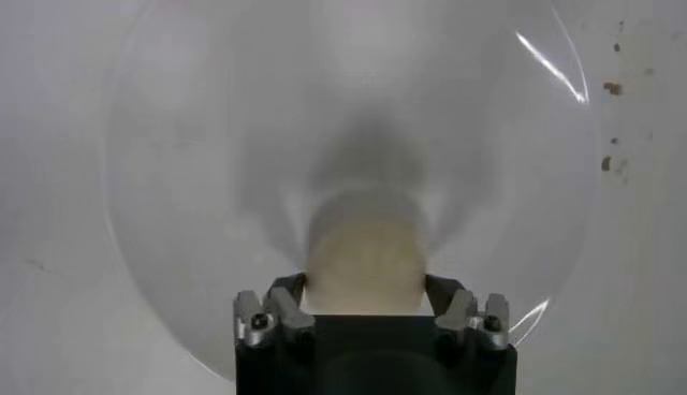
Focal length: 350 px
How far does the point at <166, 260> lie from the point of view of this shot? I need it in centimeters. Number only.
Answer:
23.3
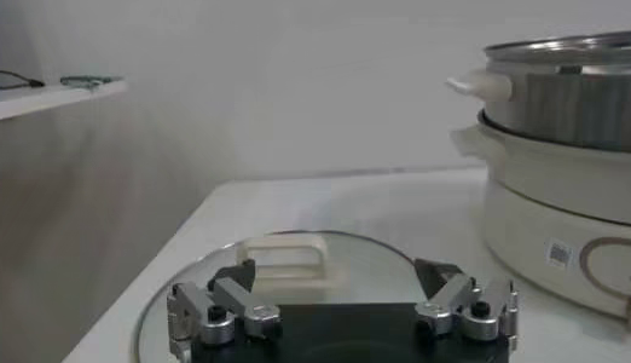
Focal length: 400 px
How far does the point at <96, 271> lie from the point of view of this shot? I need it in centimeters. Number only.
Answer:
88.5
